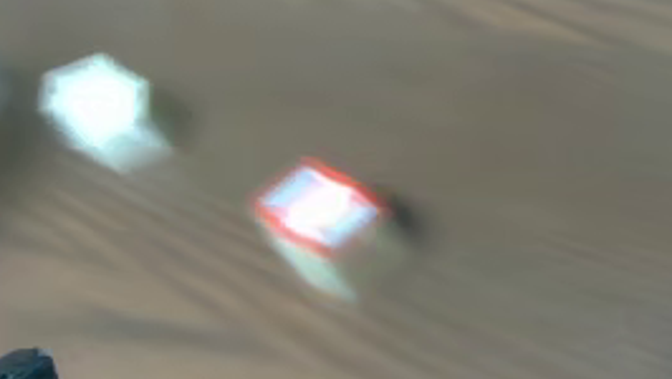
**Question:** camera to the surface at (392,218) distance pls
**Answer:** Along the camera's viewing axis, the surface at (392,218) is 32.4 centimetres out.

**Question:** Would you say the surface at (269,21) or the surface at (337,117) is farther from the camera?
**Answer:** In this photo, of the surface at (269,21) and the surface at (337,117), the more distant one is the surface at (269,21).

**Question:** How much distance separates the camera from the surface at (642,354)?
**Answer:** The picture puts the surface at (642,354) at a depth of 25.2 centimetres.

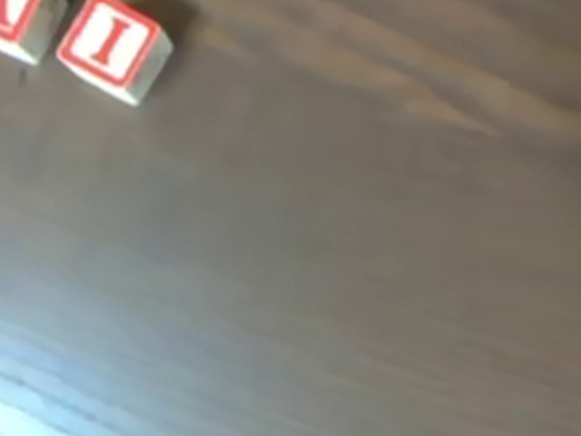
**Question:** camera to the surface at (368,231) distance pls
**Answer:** Along the camera's viewing axis, the surface at (368,231) is 35.0 centimetres out.

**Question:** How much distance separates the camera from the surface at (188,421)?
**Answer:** The picture puts the surface at (188,421) at a depth of 34.7 centimetres.

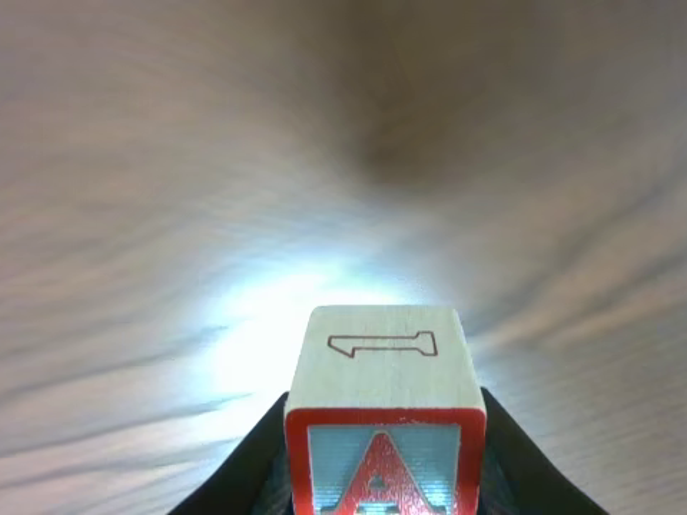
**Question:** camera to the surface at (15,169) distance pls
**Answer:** Along the camera's viewing axis, the surface at (15,169) is 14.8 centimetres out.

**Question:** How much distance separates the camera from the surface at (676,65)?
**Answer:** The picture puts the surface at (676,65) at a depth of 12.2 centimetres.

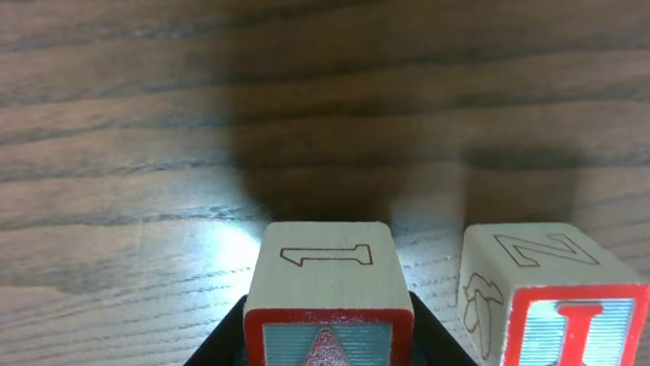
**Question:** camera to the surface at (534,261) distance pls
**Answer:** Along the camera's viewing axis, the surface at (534,261) is 9.0 centimetres out.

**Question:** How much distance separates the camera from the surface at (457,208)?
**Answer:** The picture puts the surface at (457,208) at a depth of 11.0 centimetres.

